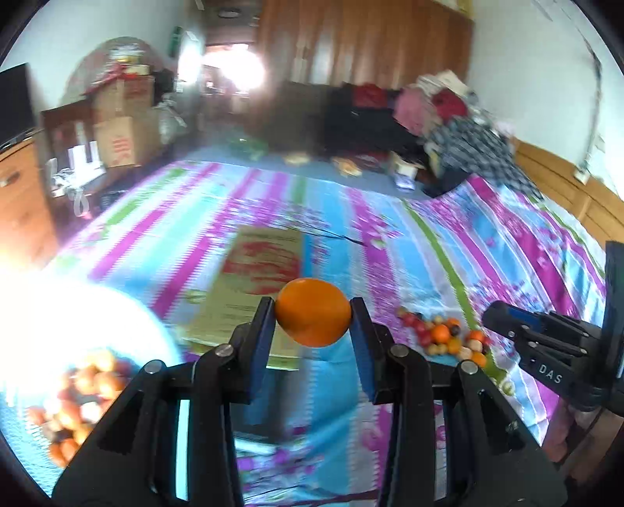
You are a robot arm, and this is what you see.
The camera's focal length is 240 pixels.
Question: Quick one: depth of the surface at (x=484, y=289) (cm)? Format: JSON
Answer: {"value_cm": 55.3}

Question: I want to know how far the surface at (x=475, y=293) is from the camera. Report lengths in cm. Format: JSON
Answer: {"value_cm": 53.4}

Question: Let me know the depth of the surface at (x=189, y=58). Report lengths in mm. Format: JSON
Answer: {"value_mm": 1478}

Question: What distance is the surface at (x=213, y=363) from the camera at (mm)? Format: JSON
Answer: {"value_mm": 71}

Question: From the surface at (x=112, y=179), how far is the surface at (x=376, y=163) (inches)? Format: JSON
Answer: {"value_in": 66.6}

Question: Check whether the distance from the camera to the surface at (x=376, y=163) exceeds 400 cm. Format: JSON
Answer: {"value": false}

